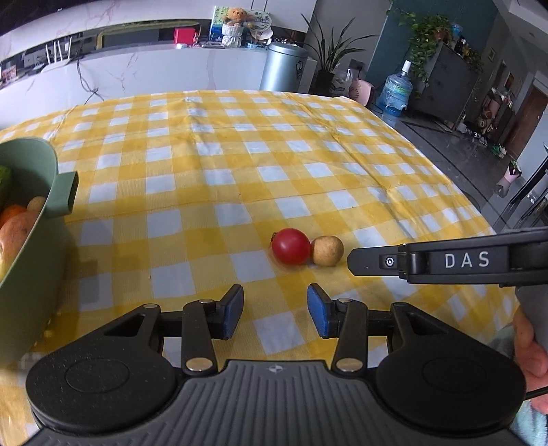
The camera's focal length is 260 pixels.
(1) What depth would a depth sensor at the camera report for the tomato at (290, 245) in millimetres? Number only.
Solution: 198
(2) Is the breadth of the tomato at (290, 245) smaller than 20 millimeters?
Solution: Nope.
